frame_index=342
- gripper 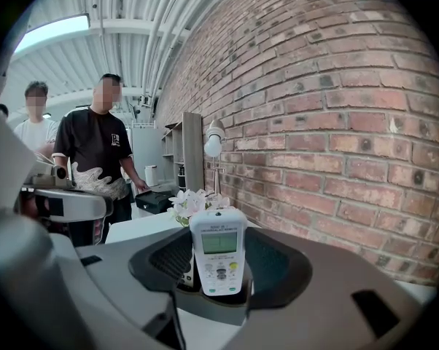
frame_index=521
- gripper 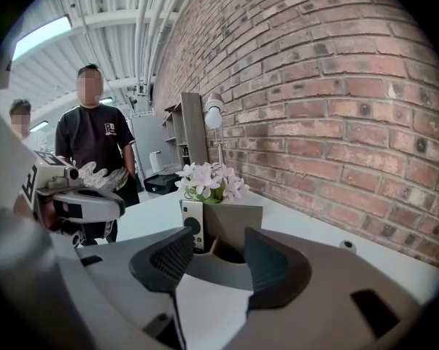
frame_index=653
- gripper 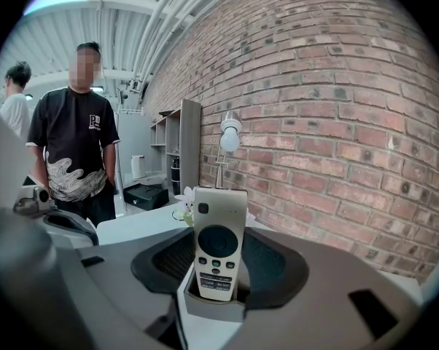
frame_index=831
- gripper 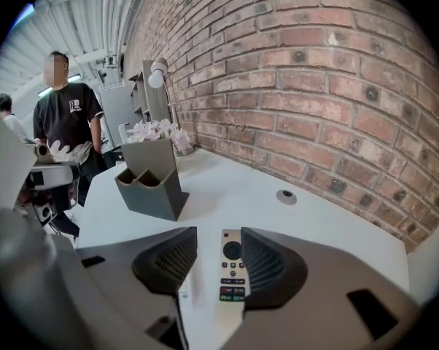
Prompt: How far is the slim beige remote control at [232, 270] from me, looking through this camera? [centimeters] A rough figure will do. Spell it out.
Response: fourteen centimetres

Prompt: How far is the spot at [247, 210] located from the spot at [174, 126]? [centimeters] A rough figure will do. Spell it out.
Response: thirty-six centimetres

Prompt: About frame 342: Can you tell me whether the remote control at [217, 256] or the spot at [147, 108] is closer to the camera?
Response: the remote control at [217, 256]

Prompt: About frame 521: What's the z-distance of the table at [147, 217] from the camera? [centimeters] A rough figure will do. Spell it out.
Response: forty centimetres

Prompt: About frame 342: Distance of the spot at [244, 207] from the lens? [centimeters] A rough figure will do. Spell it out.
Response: fifty-one centimetres

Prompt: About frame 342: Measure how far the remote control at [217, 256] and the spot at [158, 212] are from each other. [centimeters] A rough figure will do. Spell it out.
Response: fifty-nine centimetres

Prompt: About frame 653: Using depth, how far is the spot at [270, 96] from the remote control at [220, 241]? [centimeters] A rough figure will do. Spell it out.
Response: forty-eight centimetres

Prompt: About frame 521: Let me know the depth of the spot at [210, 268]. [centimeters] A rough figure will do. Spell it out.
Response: sixteen centimetres

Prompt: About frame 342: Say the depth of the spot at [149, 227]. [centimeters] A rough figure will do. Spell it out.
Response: forty-two centimetres

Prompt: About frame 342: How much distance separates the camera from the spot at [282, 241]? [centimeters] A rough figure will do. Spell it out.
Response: six centimetres

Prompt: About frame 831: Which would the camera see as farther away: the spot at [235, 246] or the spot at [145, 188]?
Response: the spot at [145, 188]

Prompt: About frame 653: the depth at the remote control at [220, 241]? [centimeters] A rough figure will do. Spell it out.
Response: nine centimetres

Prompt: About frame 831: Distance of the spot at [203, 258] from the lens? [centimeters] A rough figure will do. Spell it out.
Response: seventeen centimetres

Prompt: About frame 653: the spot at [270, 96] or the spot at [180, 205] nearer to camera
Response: the spot at [180, 205]

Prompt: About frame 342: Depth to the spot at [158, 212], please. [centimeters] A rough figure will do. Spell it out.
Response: fifty-six centimetres

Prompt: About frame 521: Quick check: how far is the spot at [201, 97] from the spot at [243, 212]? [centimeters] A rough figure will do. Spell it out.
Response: seventy-seven centimetres

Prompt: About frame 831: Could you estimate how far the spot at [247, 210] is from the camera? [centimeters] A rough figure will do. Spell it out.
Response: twenty-five centimetres

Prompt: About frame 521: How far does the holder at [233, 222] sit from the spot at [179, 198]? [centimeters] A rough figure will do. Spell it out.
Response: forty-two centimetres

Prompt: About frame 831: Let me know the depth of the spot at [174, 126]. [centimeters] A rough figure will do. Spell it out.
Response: thirty-six centimetres

